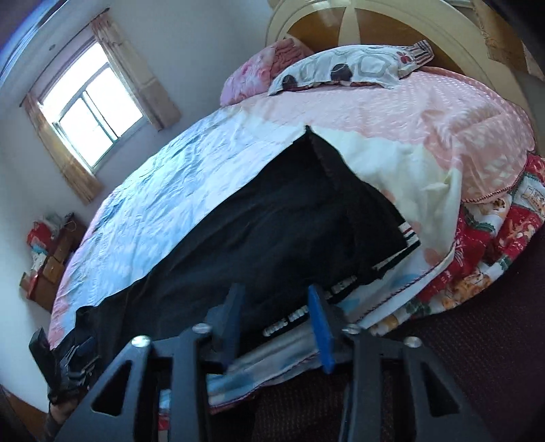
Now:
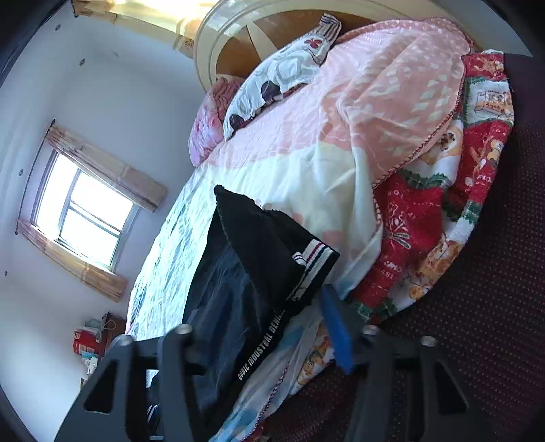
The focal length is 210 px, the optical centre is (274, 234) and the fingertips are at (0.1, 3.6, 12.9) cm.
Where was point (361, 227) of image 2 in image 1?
[447, 234]
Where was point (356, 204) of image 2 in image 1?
[445, 213]
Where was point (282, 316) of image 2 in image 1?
[355, 280]
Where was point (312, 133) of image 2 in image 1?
[401, 133]
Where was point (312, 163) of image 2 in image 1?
[409, 158]
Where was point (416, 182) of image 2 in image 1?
[470, 220]
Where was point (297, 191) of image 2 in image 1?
[392, 173]
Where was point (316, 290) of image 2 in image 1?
[389, 268]
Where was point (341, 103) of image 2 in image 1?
[446, 128]
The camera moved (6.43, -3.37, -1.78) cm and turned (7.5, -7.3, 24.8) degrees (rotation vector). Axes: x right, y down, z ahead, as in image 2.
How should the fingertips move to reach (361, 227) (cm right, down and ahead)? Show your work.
Match in image 1: (447, 234)
Lens distortion: too large to triangulate
Depth by eye ≈ 11.1 cm
Right of the camera ≈ 4.9 cm
Down from the camera ≈ -0.4 cm
Offset = (right, down, depth) - fingertips = (4.9, -0.4, 11.1) - (0.1, 3.6, 12.9) = (4.8, -4.0, -1.8) cm
Would closing now pinch that exact spot? no
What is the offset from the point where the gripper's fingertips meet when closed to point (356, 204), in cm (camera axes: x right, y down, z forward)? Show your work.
Match in image 1: (445, 213)
Lens distortion: too large to triangulate
Depth by eye ≈ 11.6 cm
Right of the camera ≈ 4.8 cm
Down from the camera ≈ -1.7 cm
Offset = (right, down, depth) - fingertips = (4.8, -1.7, 11.6) - (0.1, 3.6, 12.9) = (4.7, -5.3, -1.3) cm
Would closing now pinch that exact spot? no
